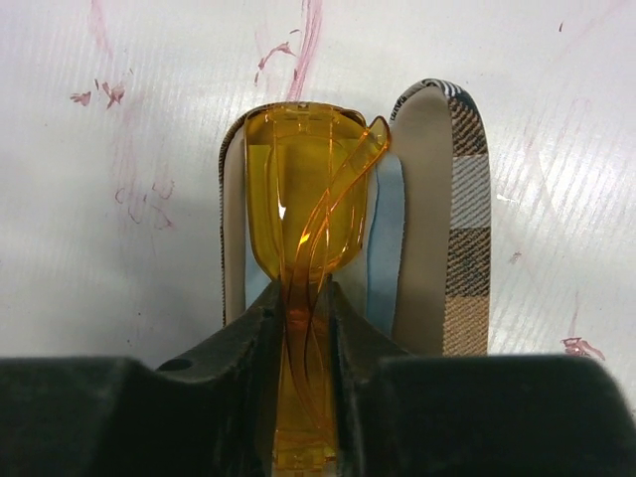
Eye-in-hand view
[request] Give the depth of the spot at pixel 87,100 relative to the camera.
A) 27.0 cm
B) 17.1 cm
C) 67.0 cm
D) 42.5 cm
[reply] B
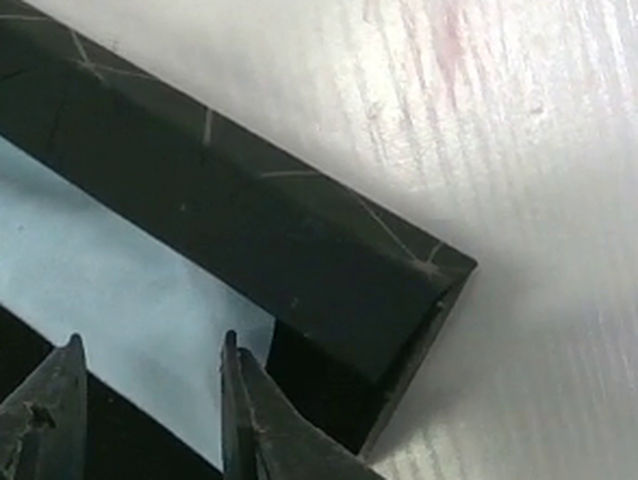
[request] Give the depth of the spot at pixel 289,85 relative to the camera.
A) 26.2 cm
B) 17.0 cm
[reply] B
